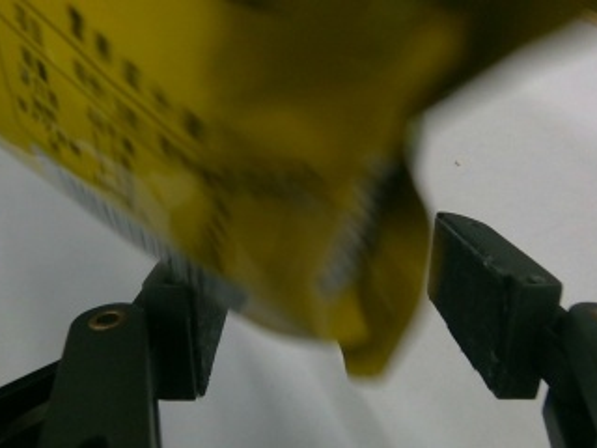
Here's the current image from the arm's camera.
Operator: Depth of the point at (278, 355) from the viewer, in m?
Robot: approximately 0.150 m
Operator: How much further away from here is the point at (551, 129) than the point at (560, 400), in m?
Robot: approximately 0.179 m
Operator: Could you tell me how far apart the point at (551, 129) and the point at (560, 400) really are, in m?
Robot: approximately 0.228 m
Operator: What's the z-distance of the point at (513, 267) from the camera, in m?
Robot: approximately 0.072 m
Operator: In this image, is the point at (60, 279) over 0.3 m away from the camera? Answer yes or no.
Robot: no
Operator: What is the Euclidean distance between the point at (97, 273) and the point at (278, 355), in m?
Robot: approximately 0.083 m
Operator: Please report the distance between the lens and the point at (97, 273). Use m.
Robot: approximately 0.169 m
